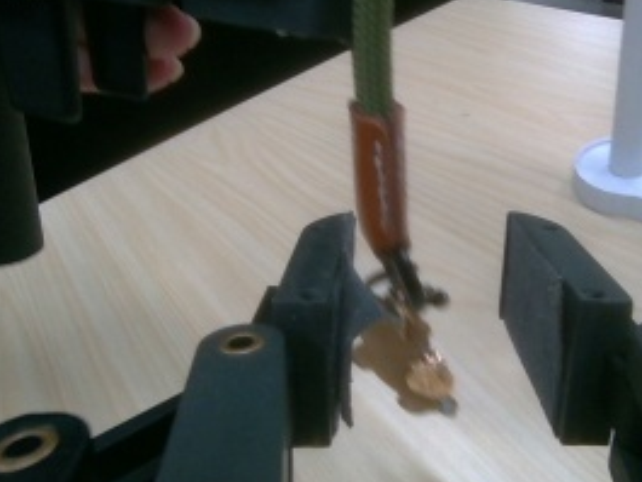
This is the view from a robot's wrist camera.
Find the distance between point column 565, row 429 and the camera. In cm, please. Tell me briefly.
Answer: 7.4 cm, roughly.
distance camera point column 287, row 1
In cm, please. Tell me briefly.
Answer: Maybe 10.5 cm.
Could you estimate how much farther point column 410, row 85 is from the camera than point column 345, row 175? In cm, please. Tell me briefly.
Answer: Close to 7.4 cm.
I'd like to know which is nearer the camera: point column 534, row 88 or point column 633, row 224. Answer in a sentence.
Answer: Point column 633, row 224 is nearer the lens.
